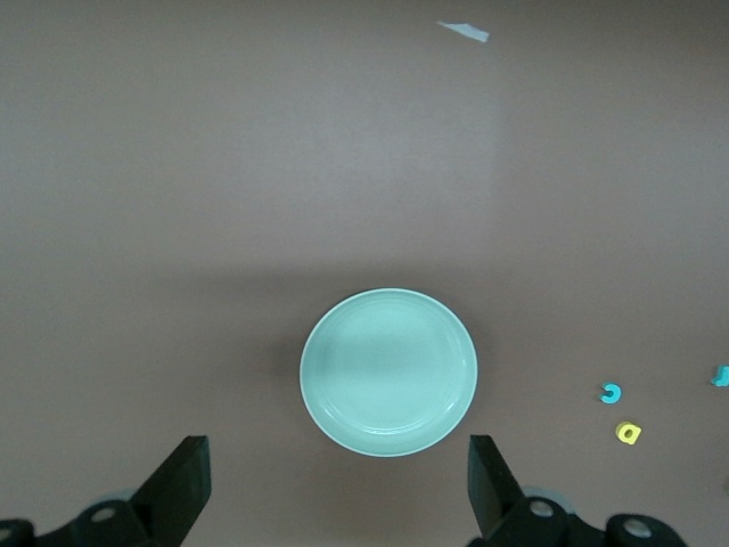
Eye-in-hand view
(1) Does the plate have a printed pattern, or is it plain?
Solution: Plain, with no printed pattern
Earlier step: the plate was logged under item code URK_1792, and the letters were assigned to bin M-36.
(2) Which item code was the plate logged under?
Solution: URK_1792
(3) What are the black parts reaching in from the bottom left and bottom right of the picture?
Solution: The gripper's fingers
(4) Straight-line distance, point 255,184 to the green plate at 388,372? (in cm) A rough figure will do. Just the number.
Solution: 26
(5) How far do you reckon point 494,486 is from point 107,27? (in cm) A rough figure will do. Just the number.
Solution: 54
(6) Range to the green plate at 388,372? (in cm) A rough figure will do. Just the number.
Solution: 51
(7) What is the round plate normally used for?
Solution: It is used for holding or serving food.
